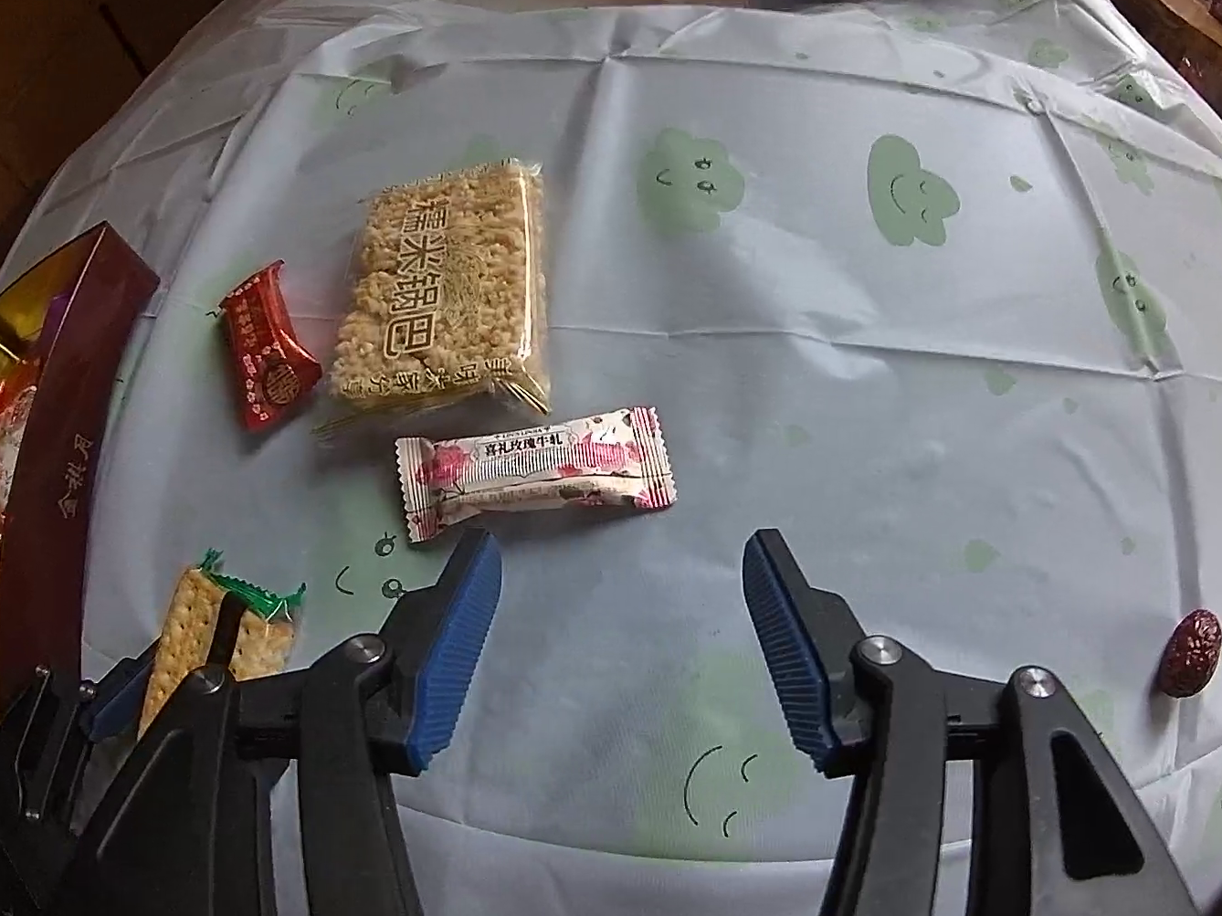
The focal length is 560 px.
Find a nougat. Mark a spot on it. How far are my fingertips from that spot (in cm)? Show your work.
Where the fingertips would meet: pixel (624, 544), depth ≈ 12.9 cm
Nougat: pixel (533, 474), depth ≈ 15.8 cm
Forward = object depth - fingertip depth = 15.8 - 12.9 = 2.9 cm
Right of the fingertips ≈ -2.6 cm
Down from the fingertips ≈ -1.2 cm
Distance = √(forward² + right² + down²) = √(2.9² + (-2.6)² + (-1.2)²) = 4.1 cm
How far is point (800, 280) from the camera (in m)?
0.194
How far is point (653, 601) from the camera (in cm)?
15.1
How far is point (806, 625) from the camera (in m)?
0.082
